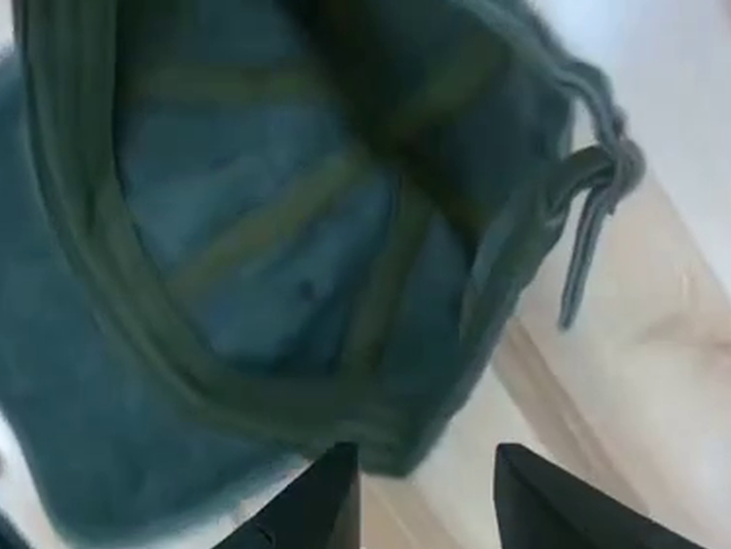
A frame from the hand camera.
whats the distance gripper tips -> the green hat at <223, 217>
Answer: Something like 160 mm.
